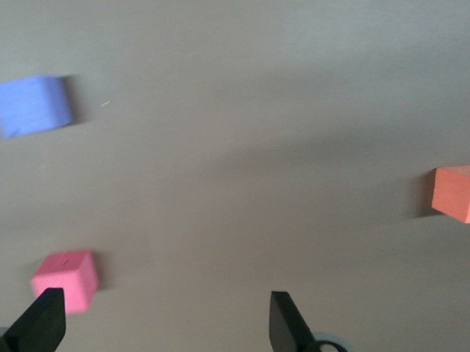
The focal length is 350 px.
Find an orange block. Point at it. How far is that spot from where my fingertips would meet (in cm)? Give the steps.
Where the fingertips would meet: pixel (167, 310), depth ≈ 16.4 cm
Orange block: pixel (453, 193), depth ≈ 45.4 cm
Ahead = object depth - fingertip depth = 45.4 - 16.4 = 29.0 cm
Right of the fingertips ≈ 35.7 cm
Down from the fingertips ≈ -4.3 cm
Distance = sqrt(ahead^2 + right^2 + down^2) = sqrt(29.0^2 + 35.7^2 + (-4.3)^2) = 46.2 cm
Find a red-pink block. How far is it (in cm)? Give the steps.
Location: (66, 279)
Opposite edges: (42, 262), (95, 291)
Span in pixels = sqrt((95 - 42)^2 + (291 - 262)^2) = 60 px
Actual span ≈ 8.2 cm
Depth = focal length * actual span / span in pixels = 350 * 8.2 / 60 = 47.8 cm
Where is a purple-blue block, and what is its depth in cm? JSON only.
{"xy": [31, 105], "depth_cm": 38.2}
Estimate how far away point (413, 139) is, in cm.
46.7
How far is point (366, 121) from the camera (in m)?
0.458
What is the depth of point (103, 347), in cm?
54.3
